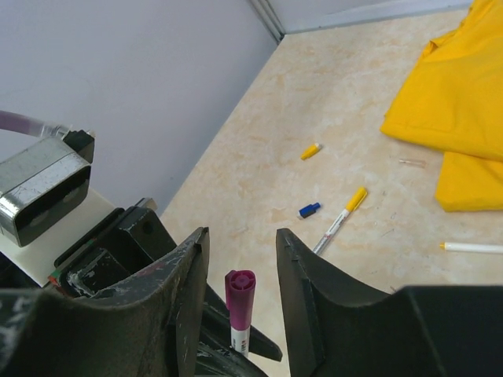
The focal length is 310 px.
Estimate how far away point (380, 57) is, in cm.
57.6
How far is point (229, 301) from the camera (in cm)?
13.9
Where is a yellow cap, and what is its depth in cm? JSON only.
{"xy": [357, 199], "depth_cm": 44.6}
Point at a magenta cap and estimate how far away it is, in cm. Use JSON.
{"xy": [240, 282], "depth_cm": 13.2}
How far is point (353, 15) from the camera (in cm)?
69.0
